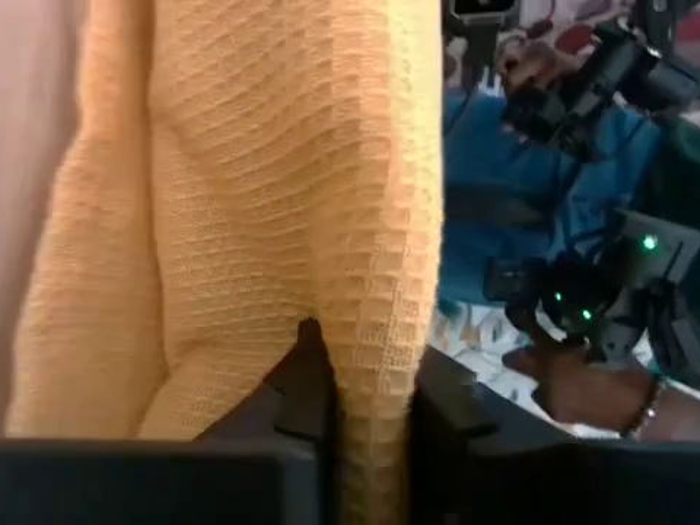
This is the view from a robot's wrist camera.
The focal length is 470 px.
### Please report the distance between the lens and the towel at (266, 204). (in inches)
4 inches, roughly.

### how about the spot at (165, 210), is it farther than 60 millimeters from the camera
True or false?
true

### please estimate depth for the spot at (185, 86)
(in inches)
Its depth is about 4 inches.

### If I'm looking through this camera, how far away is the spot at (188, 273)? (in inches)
Estimated at 4 inches.

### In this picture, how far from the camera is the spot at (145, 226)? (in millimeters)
Close to 107 millimeters.

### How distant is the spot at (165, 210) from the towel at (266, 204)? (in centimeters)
Estimated: 3 centimeters.

